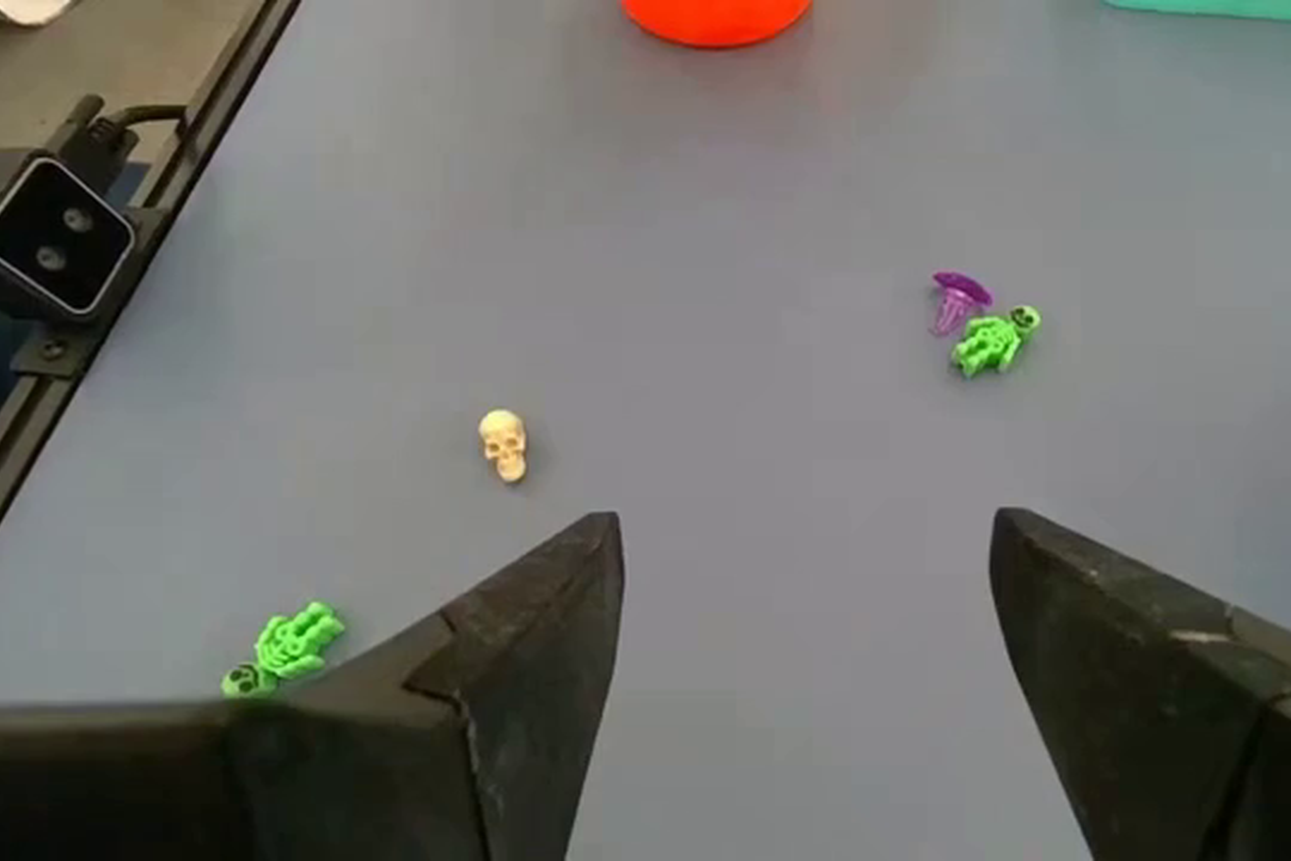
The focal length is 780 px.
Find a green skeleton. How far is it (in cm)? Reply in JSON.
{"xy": [993, 338], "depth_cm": 27.5}
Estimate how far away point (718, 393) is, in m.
0.278
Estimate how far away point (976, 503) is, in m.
0.258
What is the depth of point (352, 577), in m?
0.249
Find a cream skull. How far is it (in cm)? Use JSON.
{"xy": [505, 441], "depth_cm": 25.8}
